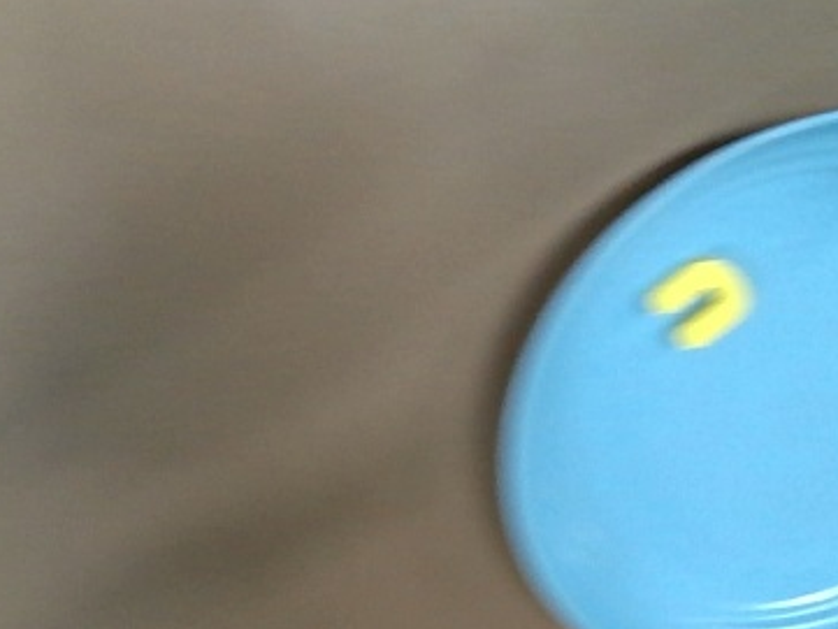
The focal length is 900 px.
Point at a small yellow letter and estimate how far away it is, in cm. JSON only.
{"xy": [697, 300], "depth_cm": 27.1}
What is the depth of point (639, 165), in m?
0.26
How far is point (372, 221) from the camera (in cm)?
26.7
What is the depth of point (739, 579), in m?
0.31
